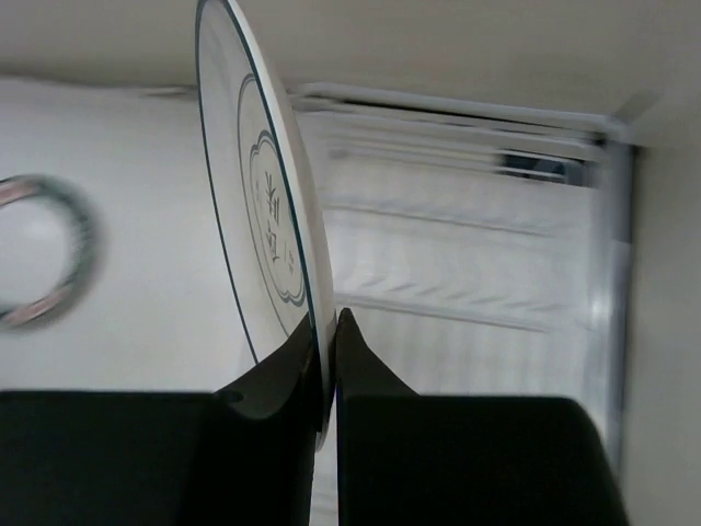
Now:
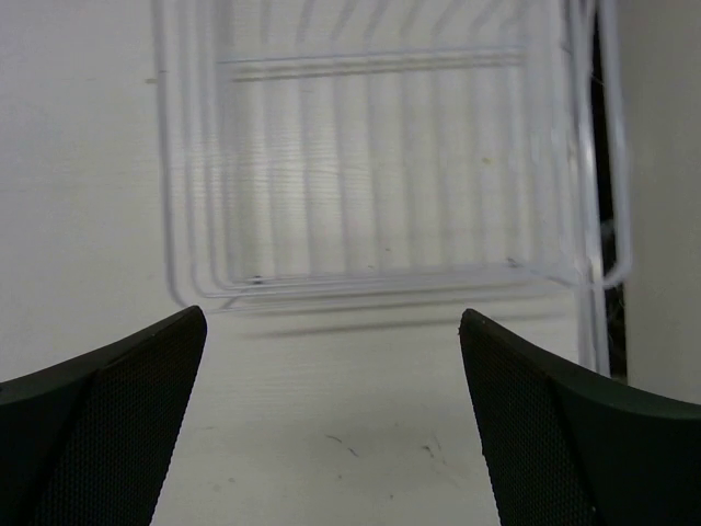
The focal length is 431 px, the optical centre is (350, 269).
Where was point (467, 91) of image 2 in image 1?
[515, 351]
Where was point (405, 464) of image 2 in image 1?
out of view
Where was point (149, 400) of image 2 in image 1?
on the gripper
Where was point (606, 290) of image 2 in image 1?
out of view
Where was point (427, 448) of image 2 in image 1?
out of view
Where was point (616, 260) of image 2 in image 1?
out of view
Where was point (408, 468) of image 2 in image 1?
out of view
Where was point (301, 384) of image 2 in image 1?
out of view
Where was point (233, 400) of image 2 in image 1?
out of view
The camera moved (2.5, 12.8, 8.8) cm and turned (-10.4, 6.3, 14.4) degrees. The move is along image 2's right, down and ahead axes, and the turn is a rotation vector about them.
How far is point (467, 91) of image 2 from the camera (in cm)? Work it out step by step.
In image 1: (515, 351)
Lens distortion: small
Corrected for the turn = (515, 351) rotated by (10.4, -6.3, -14.4) degrees = (467, 235)
Parallax in y = 235 - 91 = 144 px
Pixels from centre = 235 - 269 = -34 px
Depth = (focal length * move down - pixels from centre * move ahead) / parallax = (431 * 12.8 - (-34) * 8.8) / 144 = (5516.8 - (-299.2)) / 144 = 5816 / 144 = 40.4 cm
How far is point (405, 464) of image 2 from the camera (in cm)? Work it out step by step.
In image 1: out of view, so can't triangulate
Depth by eye ~ 39.7 cm
